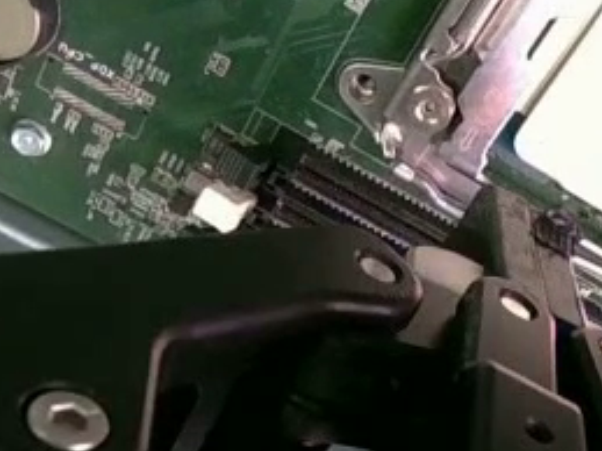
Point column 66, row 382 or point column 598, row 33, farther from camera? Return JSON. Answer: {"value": "point column 598, row 33"}
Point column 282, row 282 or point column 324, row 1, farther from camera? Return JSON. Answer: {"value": "point column 324, row 1"}
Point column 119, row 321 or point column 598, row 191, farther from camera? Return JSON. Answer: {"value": "point column 598, row 191"}
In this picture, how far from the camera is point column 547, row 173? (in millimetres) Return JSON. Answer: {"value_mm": 171}
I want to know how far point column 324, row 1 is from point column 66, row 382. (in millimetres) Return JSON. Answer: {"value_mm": 112}
